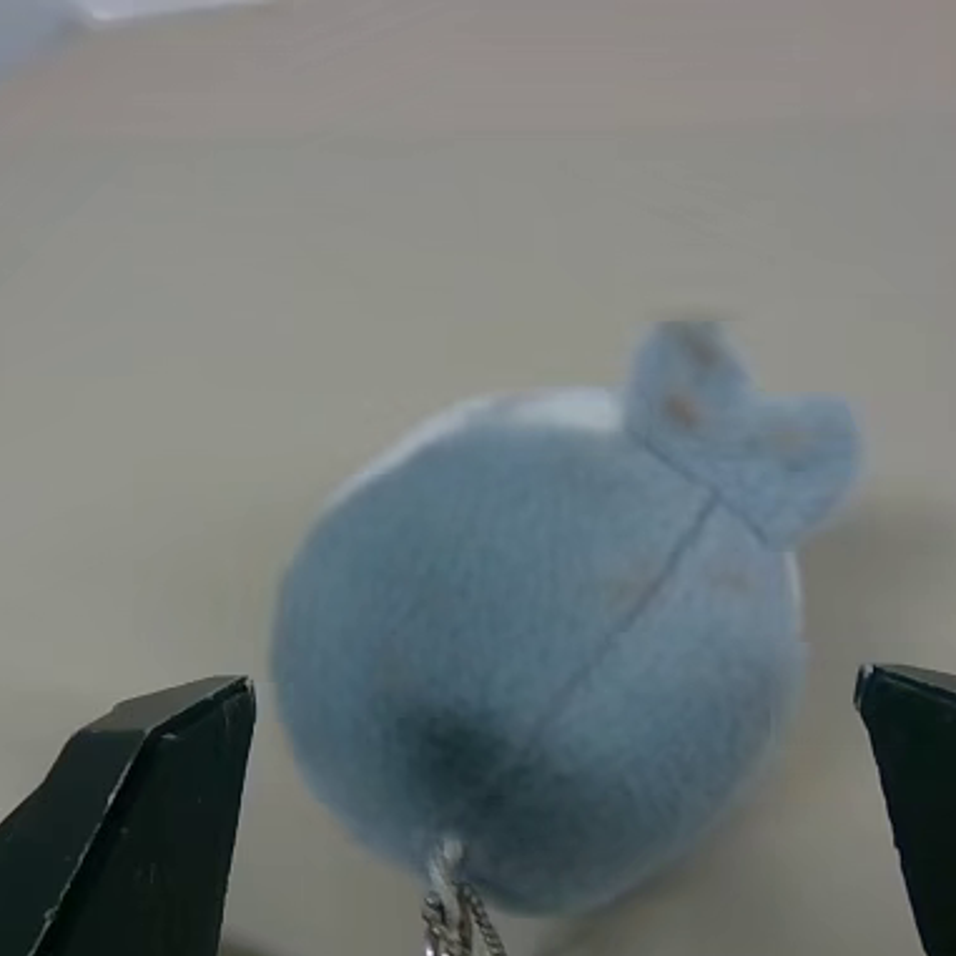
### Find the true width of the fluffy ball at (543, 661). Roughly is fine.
7 cm.

